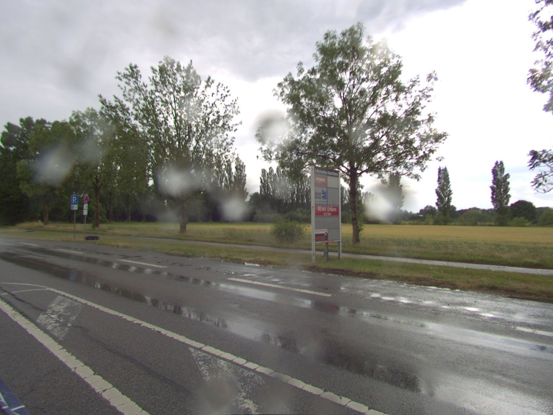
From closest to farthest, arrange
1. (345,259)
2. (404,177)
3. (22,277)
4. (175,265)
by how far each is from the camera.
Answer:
(22,277) < (175,265) < (345,259) < (404,177)

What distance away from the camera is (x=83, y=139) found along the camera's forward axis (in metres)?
34.3

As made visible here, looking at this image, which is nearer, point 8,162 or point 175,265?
point 175,265

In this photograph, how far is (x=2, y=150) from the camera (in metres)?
40.0

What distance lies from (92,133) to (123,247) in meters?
23.3

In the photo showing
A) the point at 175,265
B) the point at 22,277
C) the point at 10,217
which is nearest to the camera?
the point at 22,277

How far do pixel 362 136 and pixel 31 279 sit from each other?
52.3 feet

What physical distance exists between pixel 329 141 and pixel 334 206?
6.23 meters

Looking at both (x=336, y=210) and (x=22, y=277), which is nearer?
(x=22, y=277)

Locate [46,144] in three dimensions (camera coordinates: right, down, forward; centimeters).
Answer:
(-2387, -634, 3483)

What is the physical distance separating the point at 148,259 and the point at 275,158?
11.2 meters

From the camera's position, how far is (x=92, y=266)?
1019 centimetres

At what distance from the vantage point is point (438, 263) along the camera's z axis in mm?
12617

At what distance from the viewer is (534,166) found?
1396 cm

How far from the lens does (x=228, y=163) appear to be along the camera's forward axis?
28.4 meters

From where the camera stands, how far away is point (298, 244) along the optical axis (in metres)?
20.2

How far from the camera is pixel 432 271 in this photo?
10.5 m

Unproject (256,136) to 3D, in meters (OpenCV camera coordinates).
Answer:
(-1.09, -3.84, 19.09)

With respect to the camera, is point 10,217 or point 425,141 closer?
point 425,141

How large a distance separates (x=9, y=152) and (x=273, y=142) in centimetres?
3920

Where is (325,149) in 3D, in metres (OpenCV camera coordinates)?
(2.31, -2.64, 16.34)

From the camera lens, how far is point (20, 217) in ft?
166

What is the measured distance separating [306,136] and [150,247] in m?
10.1
